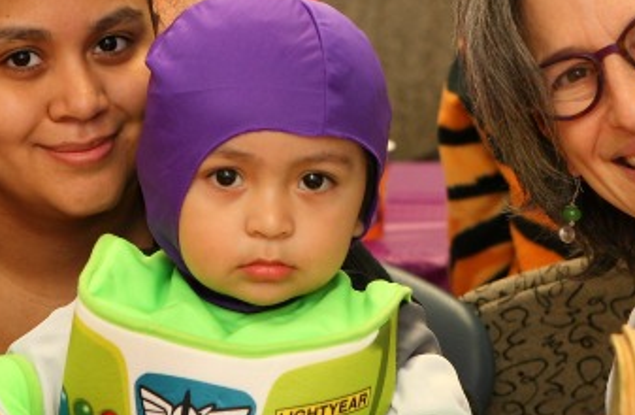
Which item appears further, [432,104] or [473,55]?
[432,104]

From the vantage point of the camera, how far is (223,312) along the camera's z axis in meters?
2.11

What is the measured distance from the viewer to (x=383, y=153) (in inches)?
85.7

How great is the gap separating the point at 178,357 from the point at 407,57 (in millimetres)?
4406

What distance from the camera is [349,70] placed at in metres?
2.09

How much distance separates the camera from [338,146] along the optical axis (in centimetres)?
210

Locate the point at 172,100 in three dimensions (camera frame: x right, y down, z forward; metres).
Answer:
(-0.17, -0.12, 2.09)

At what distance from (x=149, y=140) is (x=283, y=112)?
0.19 m

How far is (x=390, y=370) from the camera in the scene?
2.10 meters

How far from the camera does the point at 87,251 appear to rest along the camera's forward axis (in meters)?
2.54

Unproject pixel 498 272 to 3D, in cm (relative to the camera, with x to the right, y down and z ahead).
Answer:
(36, 13, 362)

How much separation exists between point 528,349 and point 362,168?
49 cm

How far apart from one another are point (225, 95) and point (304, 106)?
90mm

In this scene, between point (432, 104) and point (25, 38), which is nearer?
point (25, 38)

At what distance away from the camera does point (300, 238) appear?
206 cm

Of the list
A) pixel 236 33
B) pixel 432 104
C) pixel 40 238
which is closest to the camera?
pixel 236 33

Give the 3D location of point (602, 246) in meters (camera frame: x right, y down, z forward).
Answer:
(0.38, 0.05, 2.43)

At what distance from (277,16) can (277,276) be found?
0.98 feet

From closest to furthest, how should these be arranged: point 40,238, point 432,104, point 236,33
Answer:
point 236,33 → point 40,238 → point 432,104

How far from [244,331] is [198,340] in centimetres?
8

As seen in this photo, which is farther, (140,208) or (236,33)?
(140,208)

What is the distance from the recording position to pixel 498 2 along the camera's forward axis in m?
2.15

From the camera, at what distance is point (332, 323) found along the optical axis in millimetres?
2079
